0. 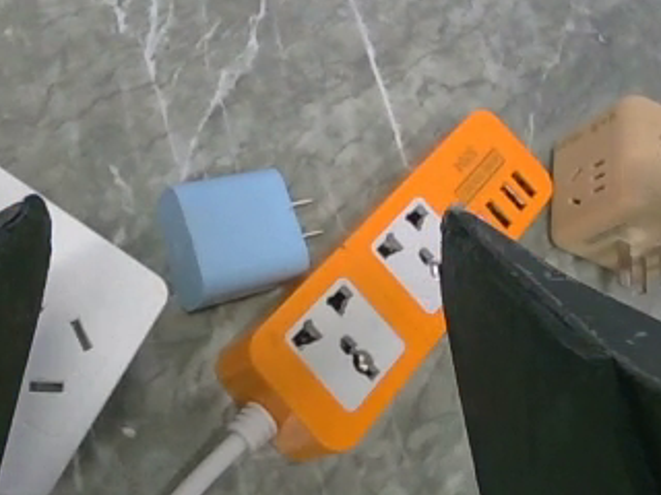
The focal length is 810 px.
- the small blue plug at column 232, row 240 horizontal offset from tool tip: left by 0.9 cm
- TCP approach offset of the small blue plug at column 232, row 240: 6.5 cm
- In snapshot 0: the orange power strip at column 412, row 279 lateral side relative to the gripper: right
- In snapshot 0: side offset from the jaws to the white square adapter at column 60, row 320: left by 4.3 cm
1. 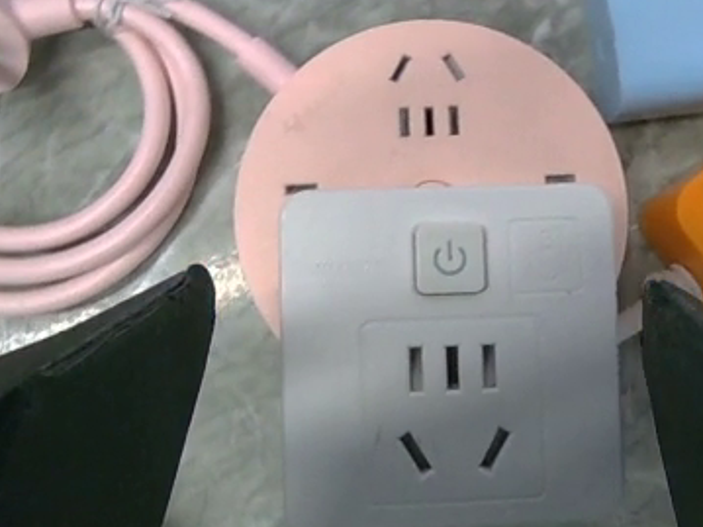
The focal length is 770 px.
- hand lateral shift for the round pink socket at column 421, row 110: left by 0.4 cm
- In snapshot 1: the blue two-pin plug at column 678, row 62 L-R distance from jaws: right by 6.5 cm
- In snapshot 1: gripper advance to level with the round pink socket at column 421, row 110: 6.2 cm
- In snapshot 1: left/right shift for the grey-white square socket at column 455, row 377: right by 0.6 cm
